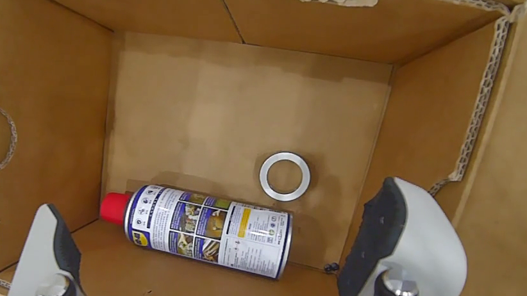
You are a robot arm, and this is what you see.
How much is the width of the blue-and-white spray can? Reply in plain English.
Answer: Around 2.4 in across.
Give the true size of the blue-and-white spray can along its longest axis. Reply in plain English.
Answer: 7.5 in end to end.
